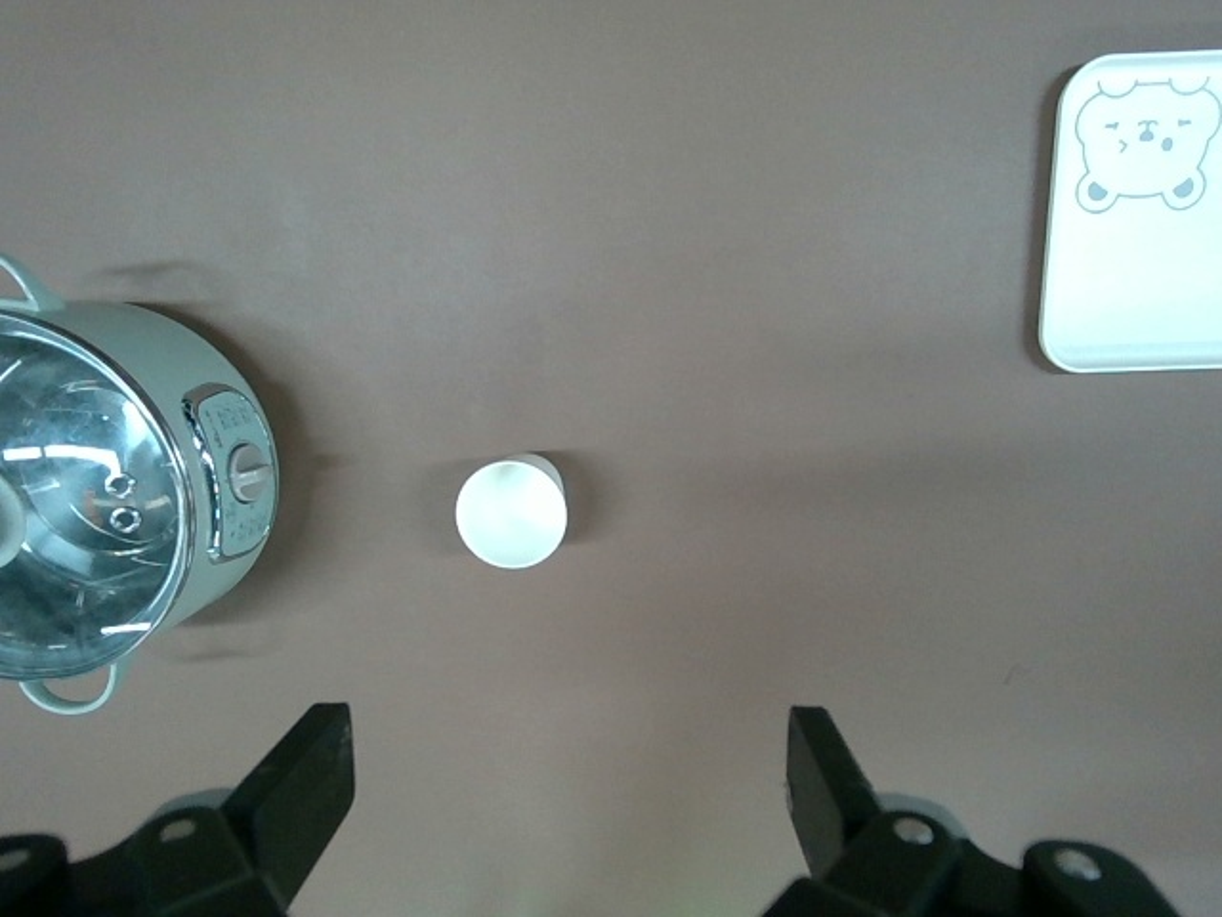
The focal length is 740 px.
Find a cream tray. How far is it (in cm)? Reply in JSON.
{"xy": [1127, 287], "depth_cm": 55.3}
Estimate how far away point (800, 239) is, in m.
0.552
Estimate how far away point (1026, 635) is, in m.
0.614
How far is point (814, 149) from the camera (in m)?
0.539
